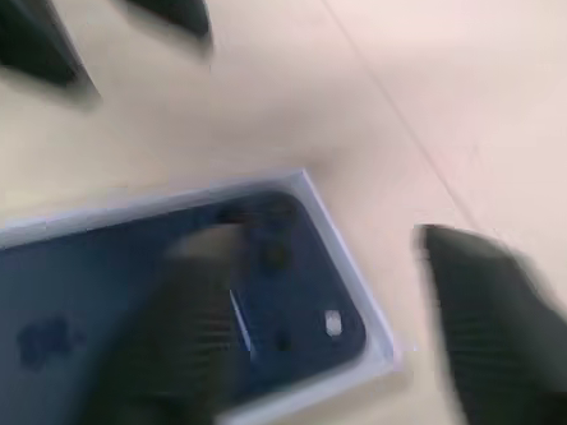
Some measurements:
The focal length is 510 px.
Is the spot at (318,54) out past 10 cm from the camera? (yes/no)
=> yes
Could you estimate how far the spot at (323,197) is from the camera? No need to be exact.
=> ~22 cm
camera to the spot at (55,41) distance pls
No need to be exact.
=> ~11 cm
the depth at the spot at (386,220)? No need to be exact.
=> ~22 cm
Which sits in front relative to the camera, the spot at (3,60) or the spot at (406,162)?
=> the spot at (3,60)
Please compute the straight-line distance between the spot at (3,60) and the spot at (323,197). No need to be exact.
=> ~14 cm
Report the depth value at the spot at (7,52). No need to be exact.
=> ~10 cm
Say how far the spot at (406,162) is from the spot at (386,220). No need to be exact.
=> ~4 cm
